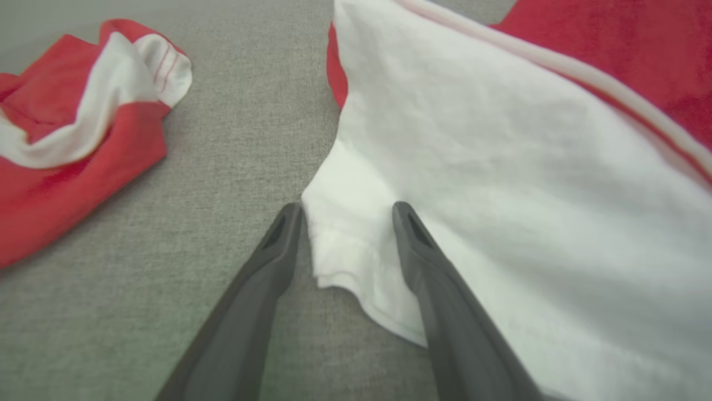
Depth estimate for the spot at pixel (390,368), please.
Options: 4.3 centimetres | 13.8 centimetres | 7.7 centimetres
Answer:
7.7 centimetres
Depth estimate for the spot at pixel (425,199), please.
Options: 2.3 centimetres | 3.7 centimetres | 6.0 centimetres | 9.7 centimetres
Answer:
9.7 centimetres
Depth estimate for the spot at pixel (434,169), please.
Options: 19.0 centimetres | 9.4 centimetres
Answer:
9.4 centimetres
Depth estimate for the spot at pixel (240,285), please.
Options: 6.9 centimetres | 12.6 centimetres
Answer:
6.9 centimetres
